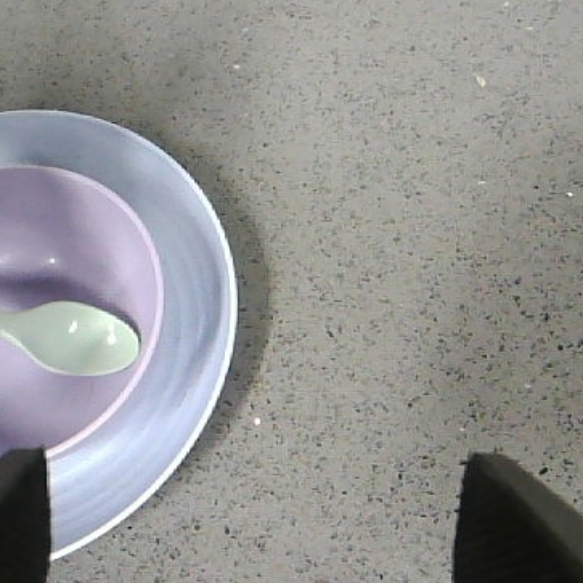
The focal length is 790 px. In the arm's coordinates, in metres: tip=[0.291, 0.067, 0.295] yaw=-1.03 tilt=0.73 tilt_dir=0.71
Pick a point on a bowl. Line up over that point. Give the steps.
Bowl: pixel (12, 238)
Spot straight below the gripper: (328, 564)
Offset right in the image ≈ -0.149 m
Offset up in the image ≈ 0.149 m
Image right, in the arm's axes = (cos(yaw), sin(yaw)) = (cos(-1.03), sin(-1.03)) = (0.515, -0.857)
Image up, in the arm's axes = (-sin(yaw), cos(yaw)) = (0.857, 0.515)
Move = offset right × image right + offset up × image up = -0.149 × (0.515, -0.857) + 0.149 × (0.857, 0.515) = (0.051, 0.204) m
Target = tip + move = (0.291, 0.067) + (0.051, 0.204) = (0.342, 0.271) m
Length of the move = √(0.051² + 0.204²) = 0.210 m
Lined up already (within 0.02 m)? 0.210 ≥ 0.02, so no
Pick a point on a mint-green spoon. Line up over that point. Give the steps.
Mint-green spoon: pixel (69, 336)
Spot straight below the gripper: (328, 564)
Offset right in the image ≈ -0.114 m
Offset up in the image ≈ 0.096 m
Image right, in the arm's axes = (cos(yaw), sin(yaw)) = (cos(-1.03), sin(-1.03)) = (0.515, -0.857)
Image up, in the arm's axes = (-sin(yaw), cos(yaw)) = (0.857, 0.515)
Move = offset right × image right + offset up × image up = -0.114 × (0.515, -0.857) + 0.096 × (0.857, 0.515) = (0.024, 0.147) m
Target = tip + move = (0.291, 0.067) + (0.024, 0.147) = (0.315, 0.214) m
Length of the move = √(0.024² + 0.147²) = 0.149 m
Lined up already (within 0.02 m)? 0.149 ≥ 0.02, so no
